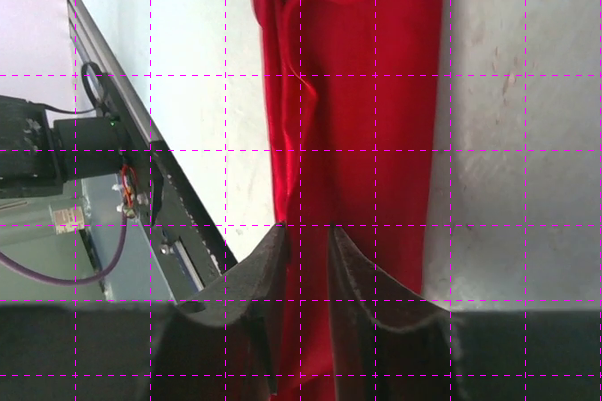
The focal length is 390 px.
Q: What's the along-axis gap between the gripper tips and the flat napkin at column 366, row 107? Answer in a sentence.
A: The axial distance from the jaws to the flat napkin at column 366, row 107 is 2.6 centimeters.
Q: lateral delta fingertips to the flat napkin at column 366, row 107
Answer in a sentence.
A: The side offset from the fingertips to the flat napkin at column 366, row 107 works out to 2.1 centimeters to the right.
